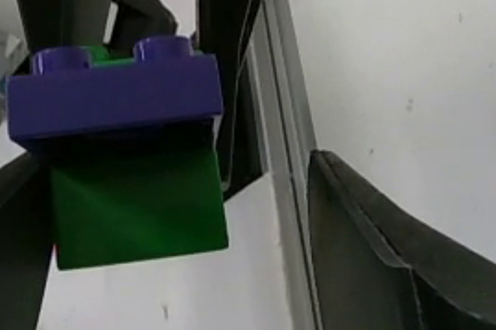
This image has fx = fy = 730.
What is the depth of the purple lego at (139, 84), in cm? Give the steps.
Real span ≈ 2.9 cm
Edge pixels: (10, 108), (217, 70)
Span in pixels = √((217 − 10)² + (108 − 70)²) = 210 px
Depth = focal length × real span / span in pixels = 730 × 2.9 / 210 = 10.1 cm
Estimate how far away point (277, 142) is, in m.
0.564
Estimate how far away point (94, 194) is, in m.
0.123
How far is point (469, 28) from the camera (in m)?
0.454
